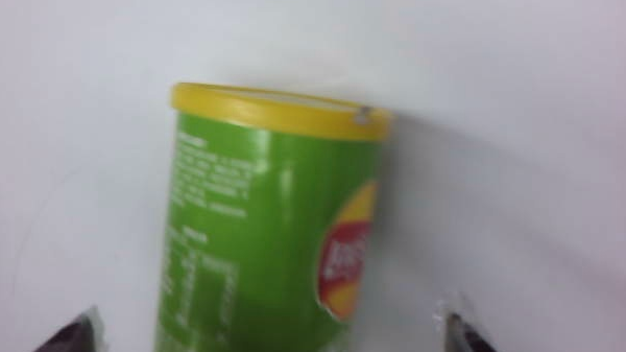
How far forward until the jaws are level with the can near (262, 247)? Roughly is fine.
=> 0.03 m
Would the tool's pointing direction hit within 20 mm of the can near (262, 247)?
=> yes
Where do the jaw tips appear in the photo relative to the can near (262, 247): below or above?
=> below
